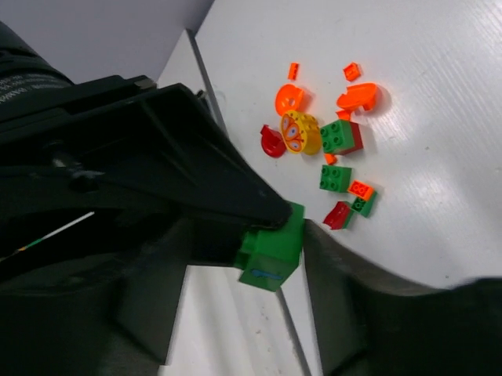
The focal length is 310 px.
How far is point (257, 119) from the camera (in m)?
0.520
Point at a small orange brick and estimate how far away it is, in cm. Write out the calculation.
Position in the image: (358, 188)
Opposite edges: (350, 185), (371, 195)
Apparent size = √((371 − 350)² + (195 − 185)²) = 23 px
True size ≈ 2.7 cm
Depth = focal length × true size ÷ apparent size = 310 × 2.7 ÷ 23 = 36.4 cm
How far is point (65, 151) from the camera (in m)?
0.111
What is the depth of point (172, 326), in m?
0.115
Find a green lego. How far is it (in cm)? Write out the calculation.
Position in the image: (335, 178)
Opposite edges: (333, 191), (337, 167)
Apparent size = √((337 − 333)² + (191 − 167)²) = 24 px
True size ≈ 3.0 cm
Depth = focal length × true size ÷ apparent size = 310 × 3.0 ÷ 24 = 38.8 cm
